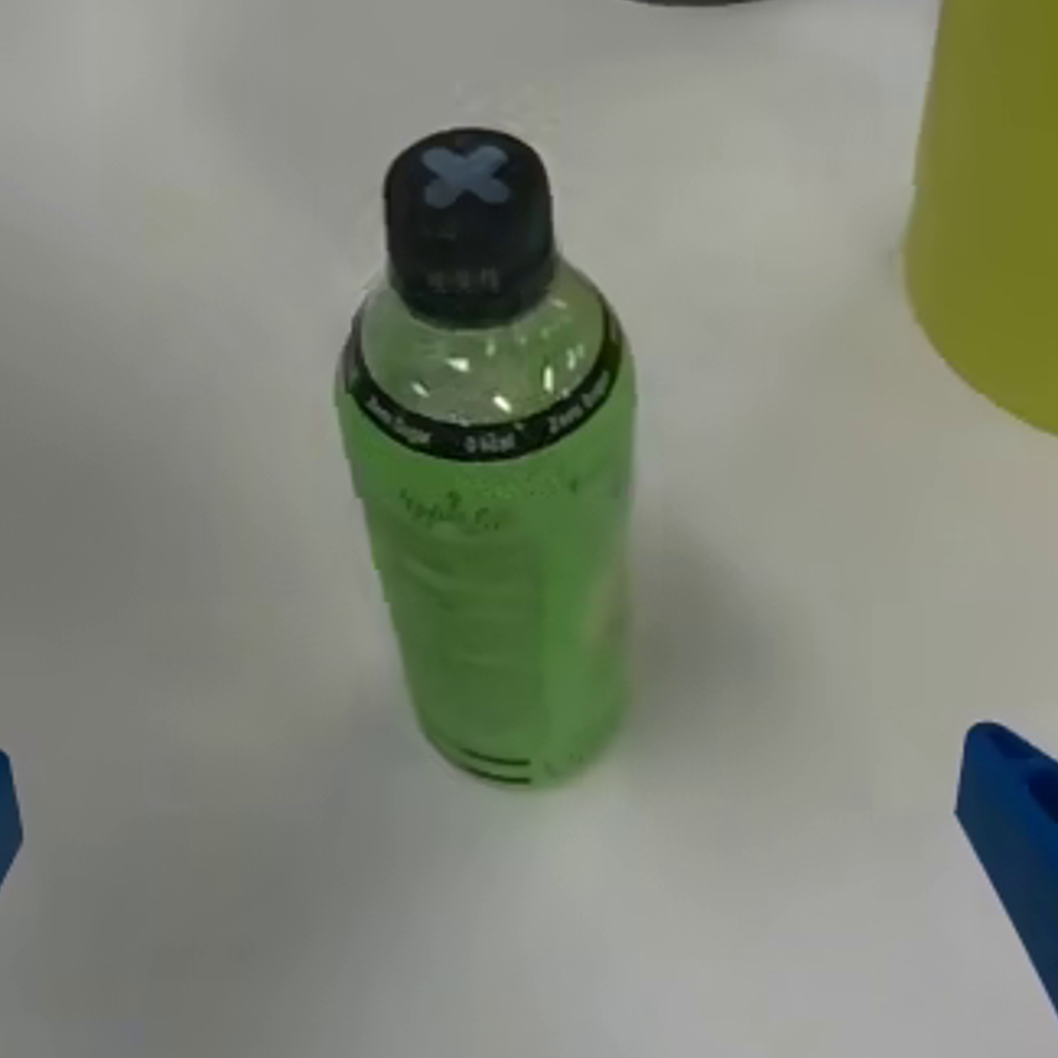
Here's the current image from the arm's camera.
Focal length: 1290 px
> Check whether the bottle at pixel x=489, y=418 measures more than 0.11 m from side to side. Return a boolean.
False
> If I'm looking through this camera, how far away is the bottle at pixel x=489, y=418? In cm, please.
24.2 cm
